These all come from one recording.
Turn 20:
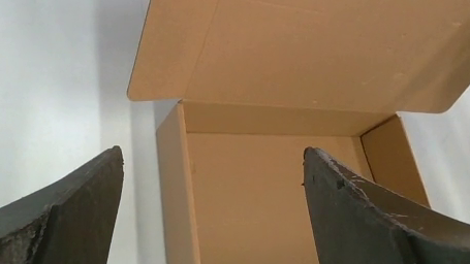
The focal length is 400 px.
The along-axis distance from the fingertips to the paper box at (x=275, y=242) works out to 60mm.
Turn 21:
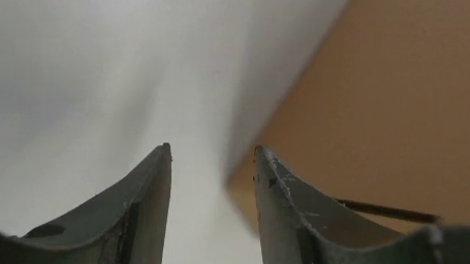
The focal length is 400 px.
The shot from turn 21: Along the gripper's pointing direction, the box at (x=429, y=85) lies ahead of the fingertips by 66mm.
